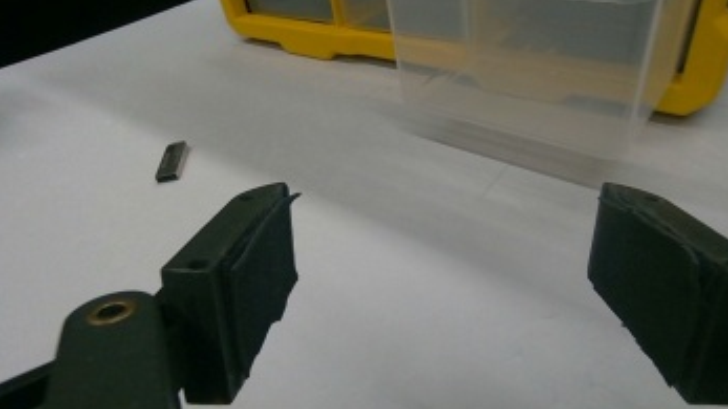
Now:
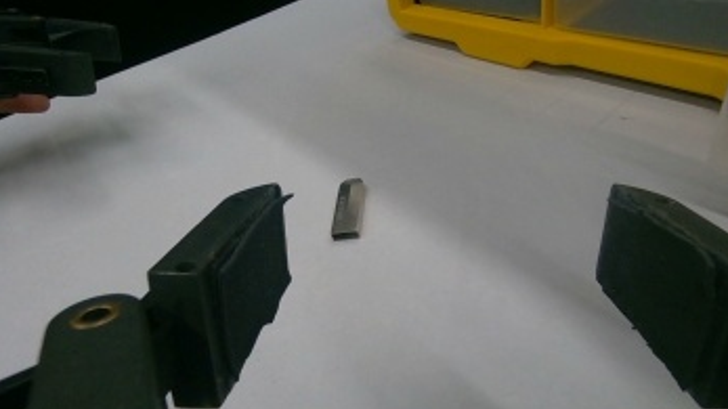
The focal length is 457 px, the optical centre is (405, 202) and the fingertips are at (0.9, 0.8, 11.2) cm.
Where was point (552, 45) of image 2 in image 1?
[344, 39]
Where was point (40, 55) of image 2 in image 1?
out of view
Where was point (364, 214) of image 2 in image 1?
[184, 164]
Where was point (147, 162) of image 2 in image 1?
out of view
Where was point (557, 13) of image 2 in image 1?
[345, 15]
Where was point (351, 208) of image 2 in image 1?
[174, 160]
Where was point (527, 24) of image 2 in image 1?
[328, 25]
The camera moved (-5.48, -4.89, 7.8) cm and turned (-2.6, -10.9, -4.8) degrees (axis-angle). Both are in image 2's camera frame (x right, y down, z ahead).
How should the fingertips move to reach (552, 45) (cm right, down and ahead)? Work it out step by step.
Same point in image 1: (344, 39)
Lens distortion: small
Corrected for the turn = (344, 39) rotated by (2.6, 10.9, 4.8) degrees = (446, 15)
Parallax in x = 446 - 552 = -106 px
Pixels from centre = 446 - 405 = 41 px
Depth = (focal length · move right - pixels from centre · move ahead) / parallax = (457 · (-5.48) - 41 · 7.8) / (-106) = (-2504.36 - 319.8) / (-106) = -2824.16 / (-106) = 26.6 cm
Right of the camera ≈ 8.7 cm
Down from the camera ≈ -9.2 cm
Offset = (right, down, depth) - fingertips = (8.7, -9.2, 26.6) - (0.9, 0.8, 11.2) = (7.8, -10.0, 15.4) cm
Between the fingers? no
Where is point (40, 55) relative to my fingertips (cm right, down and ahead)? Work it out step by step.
Same point in image 1: out of view, so can't triangulate
Estimated depth ≈ 23.2 cm
Right of the camera ≈ -18.7 cm
Down from the camera ≈ -7.6 cm
Offset = (right, down, depth) - fingertips = (-18.7, -7.6, 23.2) - (0.9, 0.8, 11.2) = (-19.6, -8.4, 12.0) cm
Between the fingers? no
